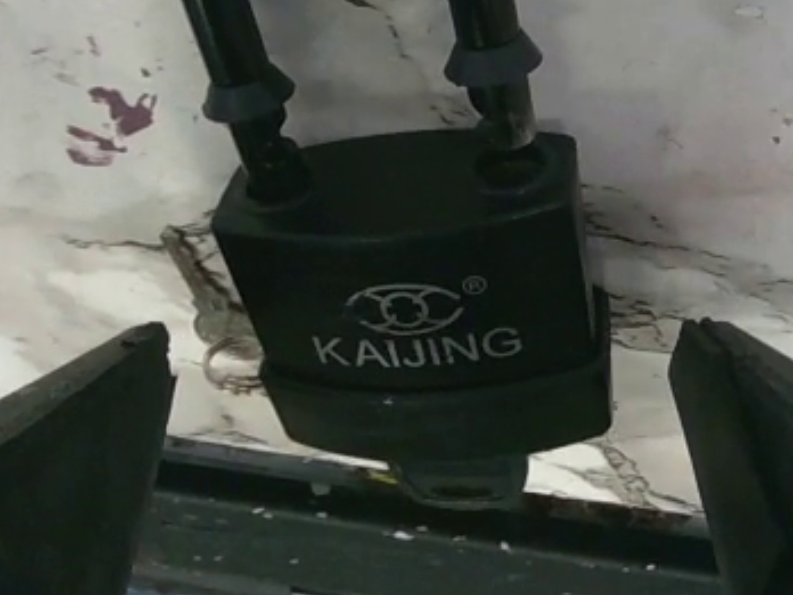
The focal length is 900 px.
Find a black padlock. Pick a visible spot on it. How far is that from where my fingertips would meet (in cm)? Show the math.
Where the fingertips would meet: pixel (429, 342), depth ≈ 14.9 cm
Black padlock: pixel (409, 270), depth ≈ 12.5 cm
Forward = object depth - fingertip depth = 12.5 - 14.9 = -2.4 cm
Right of the fingertips ≈ -0.2 cm
Down from the fingertips ≈ -1.3 cm
Distance = √(forward² + right² + down²) = √((-2.4)² + (-0.2)² + (-1.3)²) = 2.7 cm
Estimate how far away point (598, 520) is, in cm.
22.2
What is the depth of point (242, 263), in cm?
13.2
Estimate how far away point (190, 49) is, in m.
0.133
